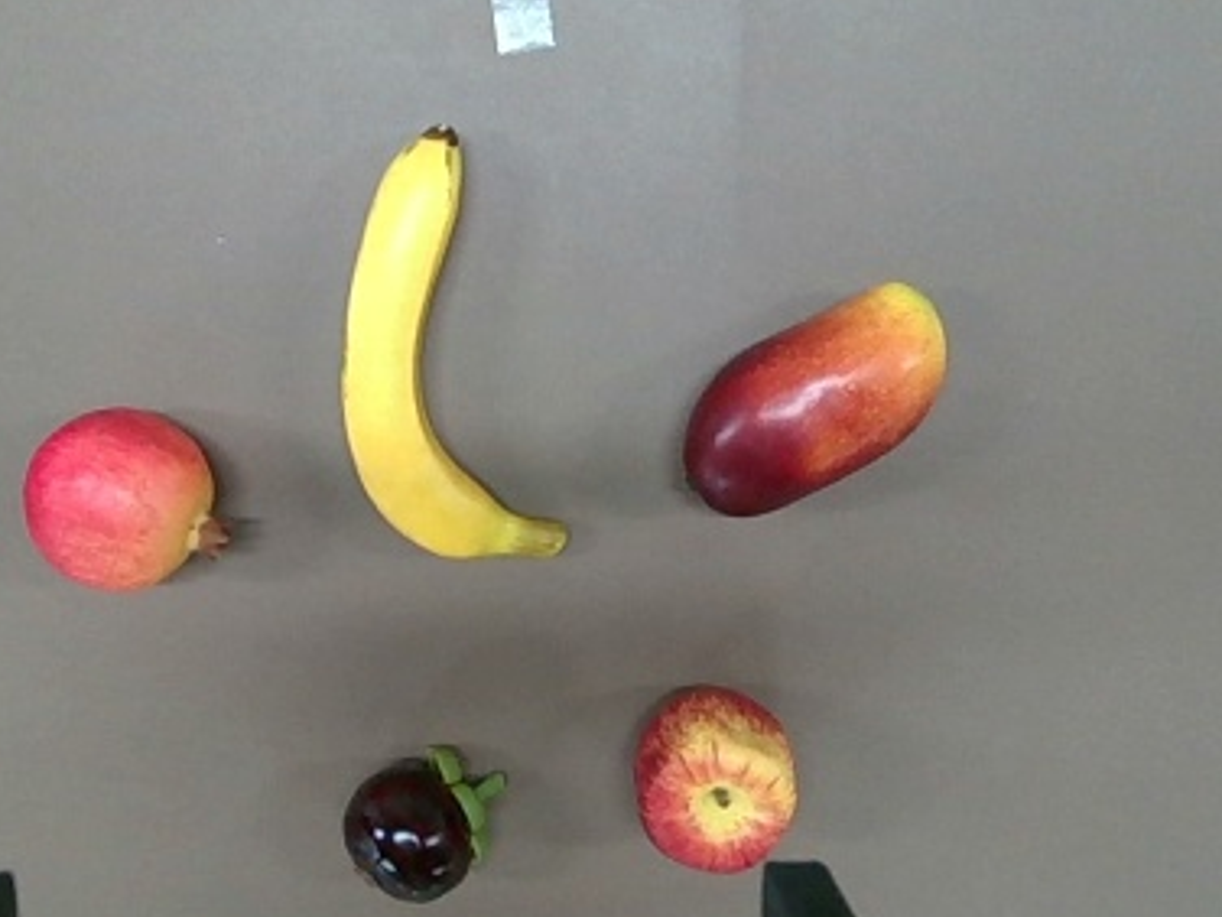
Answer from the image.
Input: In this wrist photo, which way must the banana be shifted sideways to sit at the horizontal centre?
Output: right
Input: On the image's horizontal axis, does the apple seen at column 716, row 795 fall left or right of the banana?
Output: right
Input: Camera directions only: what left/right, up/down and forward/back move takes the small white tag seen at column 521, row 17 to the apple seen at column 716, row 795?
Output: right: 8.1 centimetres, down: 32.5 centimetres and back: 0.9 centimetres
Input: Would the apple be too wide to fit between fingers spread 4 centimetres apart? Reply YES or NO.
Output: YES
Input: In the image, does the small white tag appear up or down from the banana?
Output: up
